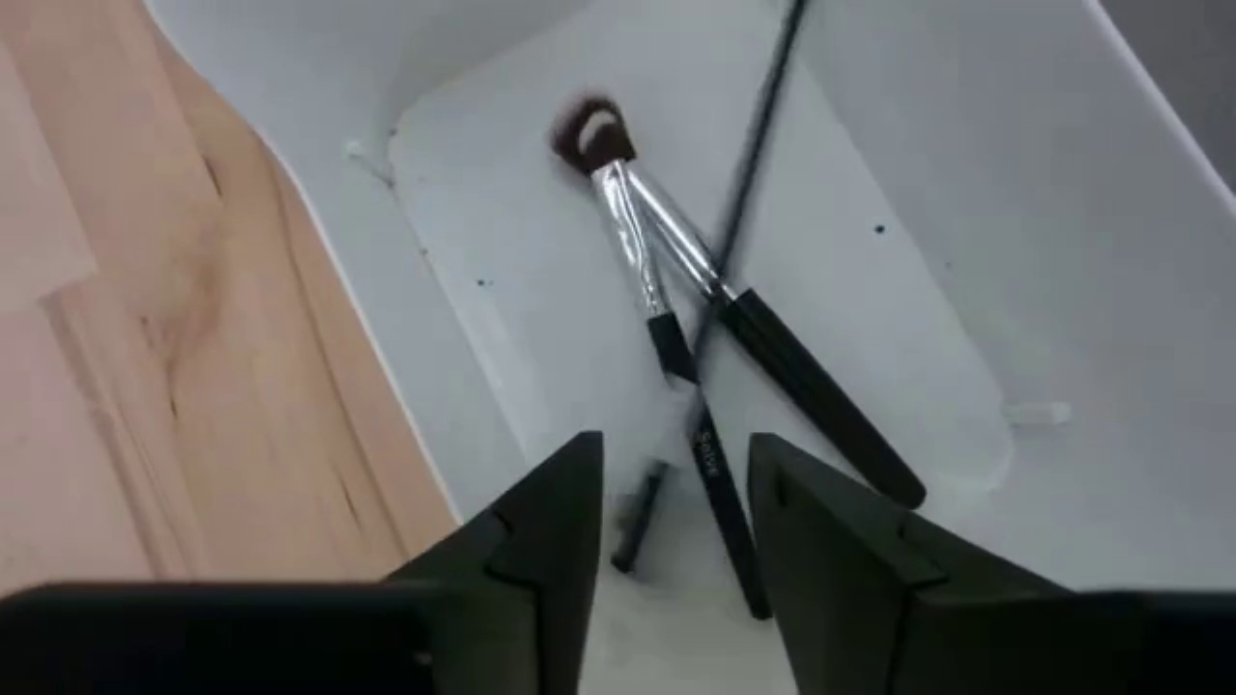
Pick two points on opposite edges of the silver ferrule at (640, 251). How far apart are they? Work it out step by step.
True size ≈ 4.3 cm
Endpoints: (606, 166), (665, 311)
Size in the image = √((665 - 606)² + (311 - 166)²) = 157 px
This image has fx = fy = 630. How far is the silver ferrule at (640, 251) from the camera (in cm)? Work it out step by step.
Depth = focal length × true size / size in the image = 630 × 4.3 / 157 = 17.3 cm
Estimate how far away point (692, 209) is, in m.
0.178
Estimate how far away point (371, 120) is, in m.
0.180
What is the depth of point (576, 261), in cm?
18.1
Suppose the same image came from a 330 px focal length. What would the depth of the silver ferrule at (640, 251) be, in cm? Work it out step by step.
Depth = focal length × true size / size in the image = 330 × 4.3 / 157 = 9.0 cm
